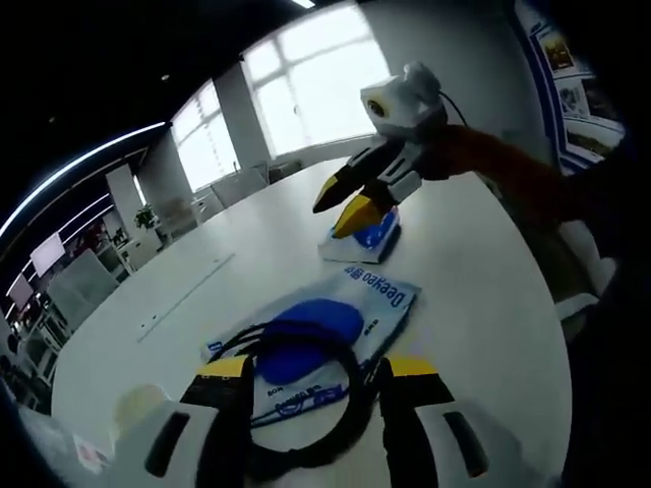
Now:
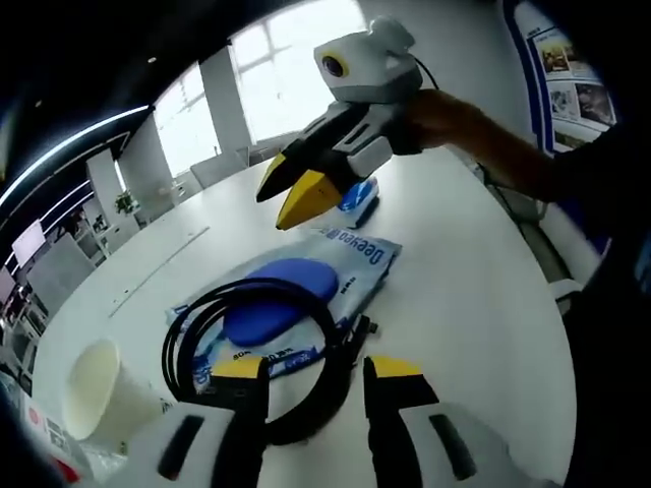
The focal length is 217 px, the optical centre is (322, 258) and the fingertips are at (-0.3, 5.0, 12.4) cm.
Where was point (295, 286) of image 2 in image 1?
[322, 328]
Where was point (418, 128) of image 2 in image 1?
[445, 161]
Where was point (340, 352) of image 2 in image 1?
[362, 389]
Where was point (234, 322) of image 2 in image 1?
[267, 362]
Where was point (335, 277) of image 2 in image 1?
[359, 318]
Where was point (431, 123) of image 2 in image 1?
[456, 156]
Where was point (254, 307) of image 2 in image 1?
[285, 349]
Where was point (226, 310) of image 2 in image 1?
[259, 351]
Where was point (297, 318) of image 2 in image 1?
[324, 360]
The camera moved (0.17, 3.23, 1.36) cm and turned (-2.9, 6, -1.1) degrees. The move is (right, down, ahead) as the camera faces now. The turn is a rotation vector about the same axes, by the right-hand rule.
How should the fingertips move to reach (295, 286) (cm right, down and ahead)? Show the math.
In image 1: (322, 328)
Lens distortion: too large to triangulate
Depth by eye ≈ 17.8 cm
Right of the camera = (x - centre x) · depth / focal length = (295 - 322) · 17.8 / 217 = -2.2 cm
Down from the camera = (y - centre y) · depth / focal length = (286 - 258) · 17.8 / 217 = 2.3 cm
From the fingertips = (right, down, depth) - fingertips = (-2.2, 2.3, 17.8) - (-0.3, 5.0, 12.4) = (-1.9, -2.7, 5.4) cm
If I closed now, would that point be between the fingertips? no
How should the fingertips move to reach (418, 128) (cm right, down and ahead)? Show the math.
In image 1: (445, 161)
Lens distortion: too large to triangulate
Depth by eye ≈ 15.5 cm
Right of the camera ≈ 8.6 cm
Down from the camera ≈ -11.7 cm
From the fingertips = (right, down, depth) - fingertips = (8.6, -11.7, 15.5) - (-0.3, 5.0, 12.4) = (8.9, -16.7, 3.1) cm
If I closed now, would that point be between the fingertips? no
